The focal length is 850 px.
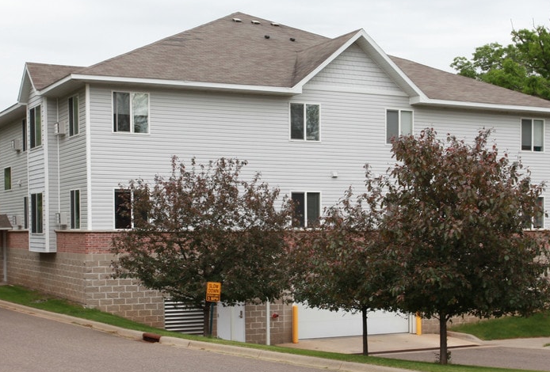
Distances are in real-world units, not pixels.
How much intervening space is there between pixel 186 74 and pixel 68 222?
6204 mm

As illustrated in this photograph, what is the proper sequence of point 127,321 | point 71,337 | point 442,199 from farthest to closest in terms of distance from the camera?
point 127,321 → point 71,337 → point 442,199

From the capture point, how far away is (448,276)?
15.0 m

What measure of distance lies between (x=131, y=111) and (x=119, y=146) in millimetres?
1200

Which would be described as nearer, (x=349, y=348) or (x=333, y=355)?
(x=333, y=355)

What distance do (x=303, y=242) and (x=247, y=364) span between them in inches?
187

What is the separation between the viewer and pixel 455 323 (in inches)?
1260

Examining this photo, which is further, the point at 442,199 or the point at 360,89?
the point at 360,89

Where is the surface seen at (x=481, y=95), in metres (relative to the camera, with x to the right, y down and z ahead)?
(7.98, -3.51, 32.75)

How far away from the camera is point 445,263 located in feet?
50.7

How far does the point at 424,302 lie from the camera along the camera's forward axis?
16.1 metres

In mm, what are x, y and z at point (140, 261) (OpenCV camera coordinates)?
(-3528, 1985, 22430)

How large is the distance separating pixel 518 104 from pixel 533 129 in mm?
1690

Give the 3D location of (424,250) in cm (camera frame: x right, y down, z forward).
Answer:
(274, 118, 1562)

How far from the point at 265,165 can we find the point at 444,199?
44.7 ft

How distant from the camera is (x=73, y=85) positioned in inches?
1040

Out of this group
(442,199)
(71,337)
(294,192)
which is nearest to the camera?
(442,199)

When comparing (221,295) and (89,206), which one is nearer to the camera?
(221,295)

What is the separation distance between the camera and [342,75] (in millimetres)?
29838

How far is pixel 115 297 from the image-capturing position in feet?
85.8

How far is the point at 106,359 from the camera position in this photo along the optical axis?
16.5 metres

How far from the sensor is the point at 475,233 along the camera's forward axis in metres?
15.0

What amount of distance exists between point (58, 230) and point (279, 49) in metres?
10.6
